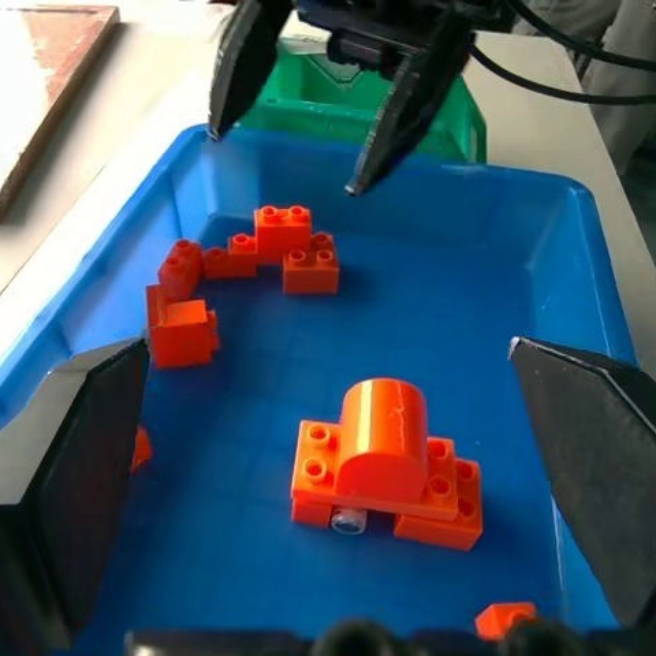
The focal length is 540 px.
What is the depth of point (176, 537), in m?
0.209
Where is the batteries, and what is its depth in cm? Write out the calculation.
Location: (351, 518)
Edges: (331, 519), (365, 523)
Span in pixels = √((365 − 331)² + (523 − 519)²) = 34 px
Actual span ≈ 1.3 cm
Depth = focal length × actual span ÷ span in pixels = 540 × 1.3 ÷ 34 = 20.6 cm
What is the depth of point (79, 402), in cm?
7.0
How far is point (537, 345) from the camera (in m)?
0.091
